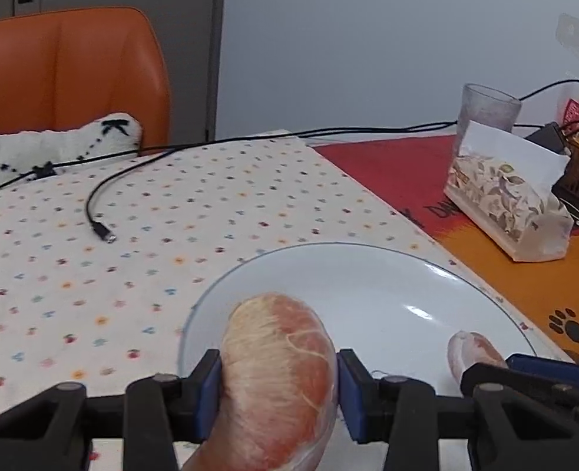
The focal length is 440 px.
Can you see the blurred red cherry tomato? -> nope
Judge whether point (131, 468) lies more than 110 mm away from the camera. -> nope
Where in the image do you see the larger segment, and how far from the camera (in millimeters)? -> (281, 386), 123 mm
